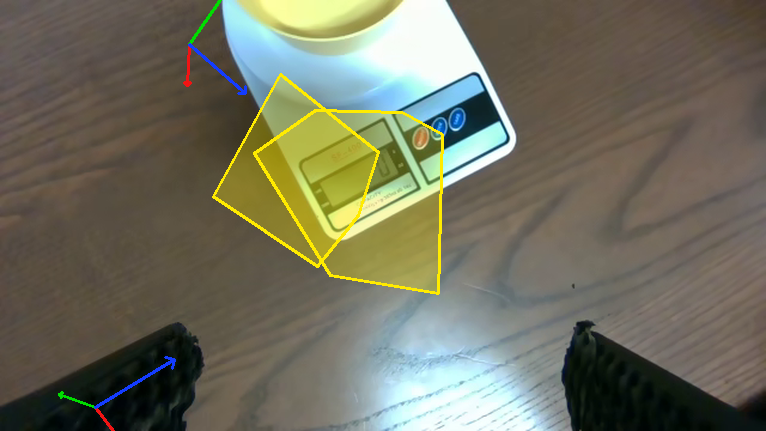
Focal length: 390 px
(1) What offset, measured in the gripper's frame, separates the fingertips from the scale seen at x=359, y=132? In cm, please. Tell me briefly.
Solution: You'd move 1.8 cm to the left, 0.6 cm up and 19.6 cm forward.
